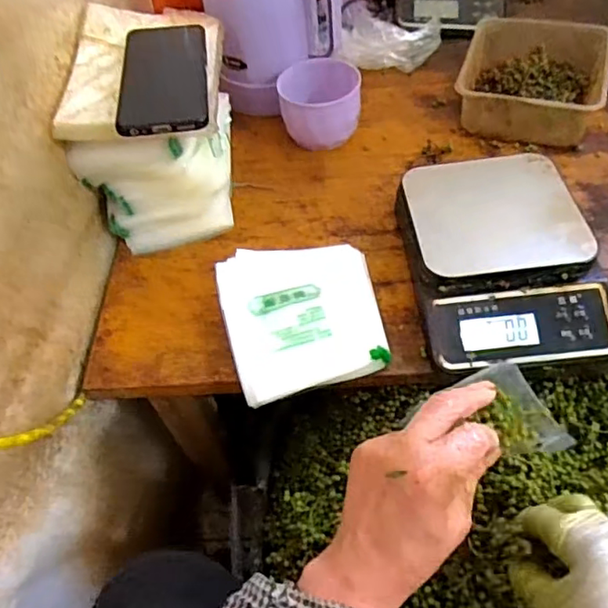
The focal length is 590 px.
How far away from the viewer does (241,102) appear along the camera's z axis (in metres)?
0.736

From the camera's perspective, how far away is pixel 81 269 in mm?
550

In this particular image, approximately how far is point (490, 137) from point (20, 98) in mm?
487

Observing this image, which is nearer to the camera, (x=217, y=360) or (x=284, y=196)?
(x=217, y=360)

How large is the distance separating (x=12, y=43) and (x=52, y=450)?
319 millimetres

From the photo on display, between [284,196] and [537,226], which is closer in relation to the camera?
[537,226]

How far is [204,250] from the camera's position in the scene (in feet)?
1.999

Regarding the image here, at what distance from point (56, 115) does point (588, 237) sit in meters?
0.470

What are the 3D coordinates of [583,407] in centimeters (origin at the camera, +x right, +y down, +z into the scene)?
(24.5, 9.0, 51.6)

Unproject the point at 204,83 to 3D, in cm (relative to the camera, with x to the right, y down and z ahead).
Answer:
(-9.1, -20.0, 53.4)

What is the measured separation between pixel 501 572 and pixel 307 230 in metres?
0.358

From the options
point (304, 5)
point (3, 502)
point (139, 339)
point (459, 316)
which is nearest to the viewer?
point (3, 502)

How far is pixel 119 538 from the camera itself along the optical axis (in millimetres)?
578

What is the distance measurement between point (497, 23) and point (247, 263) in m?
0.451

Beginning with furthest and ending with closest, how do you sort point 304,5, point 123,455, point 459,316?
point 304,5
point 123,455
point 459,316

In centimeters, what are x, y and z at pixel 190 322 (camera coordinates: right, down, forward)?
(-10.5, 1.7, 54.7)

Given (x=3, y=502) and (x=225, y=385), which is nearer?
(x=3, y=502)

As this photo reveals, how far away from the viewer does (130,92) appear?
1.723 feet

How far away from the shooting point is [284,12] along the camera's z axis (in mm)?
668

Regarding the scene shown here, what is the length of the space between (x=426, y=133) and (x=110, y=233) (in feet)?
1.241

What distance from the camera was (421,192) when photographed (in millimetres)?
546

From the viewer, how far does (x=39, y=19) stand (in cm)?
50.1

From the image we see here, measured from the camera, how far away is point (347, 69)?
678 millimetres
